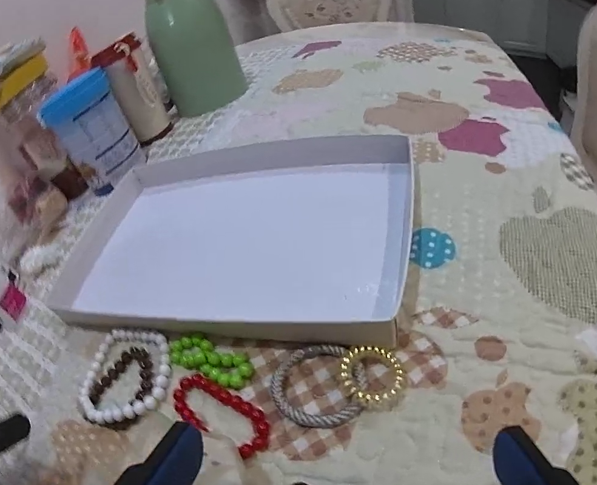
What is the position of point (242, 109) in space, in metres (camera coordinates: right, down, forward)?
(-0.091, -0.212, 0.557)

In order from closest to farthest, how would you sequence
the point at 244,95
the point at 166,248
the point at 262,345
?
the point at 262,345
the point at 166,248
the point at 244,95

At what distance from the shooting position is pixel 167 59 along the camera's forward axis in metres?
0.53

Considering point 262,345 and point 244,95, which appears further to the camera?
point 244,95

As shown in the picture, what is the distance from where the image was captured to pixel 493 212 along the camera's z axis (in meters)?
0.28

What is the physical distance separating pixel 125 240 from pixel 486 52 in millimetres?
666

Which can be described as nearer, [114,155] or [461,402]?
[461,402]

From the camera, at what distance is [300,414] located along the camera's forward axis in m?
0.20

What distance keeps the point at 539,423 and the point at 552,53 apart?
3.39 meters

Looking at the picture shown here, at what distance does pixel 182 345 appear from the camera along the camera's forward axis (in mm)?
262

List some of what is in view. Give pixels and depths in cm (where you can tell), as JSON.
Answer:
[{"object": "brown bead bracelet", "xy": [119, 370]}, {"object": "red bead bracelet", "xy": [216, 400]}, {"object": "silver rope bracelet", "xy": [313, 412]}, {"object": "gold coil ring", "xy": [372, 376]}, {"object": "green flask", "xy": [192, 36], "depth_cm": 50.9}, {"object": "white bead bracelet", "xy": [90, 394]}]

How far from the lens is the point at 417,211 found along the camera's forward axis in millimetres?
305

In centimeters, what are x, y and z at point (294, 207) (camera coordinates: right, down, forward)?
(-0.4, -3.3, 34.1)

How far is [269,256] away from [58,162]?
439 mm

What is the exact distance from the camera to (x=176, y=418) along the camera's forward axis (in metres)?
0.23

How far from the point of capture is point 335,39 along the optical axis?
2.484ft

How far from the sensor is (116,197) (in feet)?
1.38

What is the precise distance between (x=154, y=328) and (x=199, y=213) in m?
0.14
